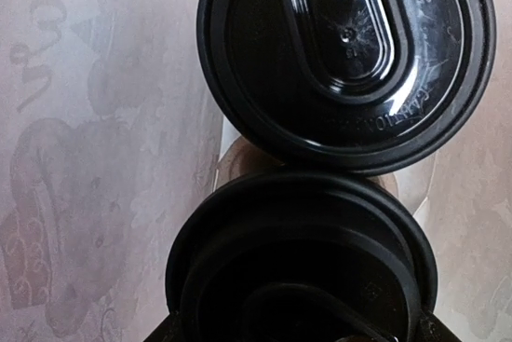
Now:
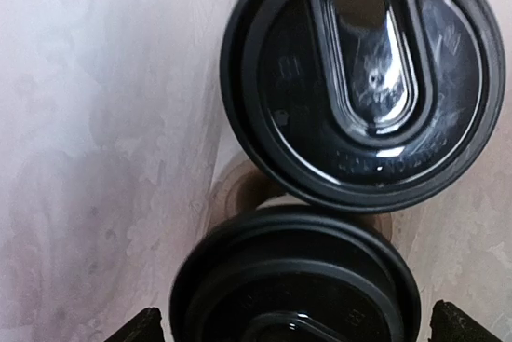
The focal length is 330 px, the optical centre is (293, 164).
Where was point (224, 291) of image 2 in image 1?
moved
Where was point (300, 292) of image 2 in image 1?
moved
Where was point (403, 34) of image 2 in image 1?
moved
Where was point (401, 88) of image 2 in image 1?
moved
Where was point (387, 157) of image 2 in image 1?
moved
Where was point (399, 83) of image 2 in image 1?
moved
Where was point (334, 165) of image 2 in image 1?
moved
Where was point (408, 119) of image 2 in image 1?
moved
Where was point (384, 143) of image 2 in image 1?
moved
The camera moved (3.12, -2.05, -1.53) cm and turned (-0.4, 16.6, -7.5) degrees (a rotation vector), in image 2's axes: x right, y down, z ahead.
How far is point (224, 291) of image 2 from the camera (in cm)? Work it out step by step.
Match in image 1: it moved, so can't triangulate
Depth ≈ 9.4 cm
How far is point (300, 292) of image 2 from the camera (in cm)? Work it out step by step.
Match in image 1: it moved, so can't triangulate
Depth ≈ 9.1 cm
